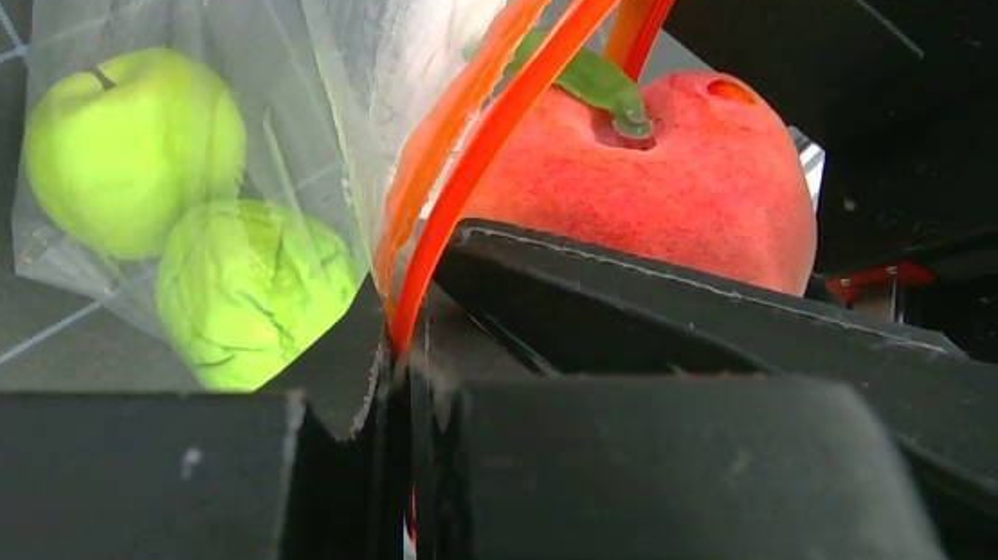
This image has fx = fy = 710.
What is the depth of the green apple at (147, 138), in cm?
29.4
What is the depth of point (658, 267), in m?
0.10
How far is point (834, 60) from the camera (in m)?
0.15
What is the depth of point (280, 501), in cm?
3.4
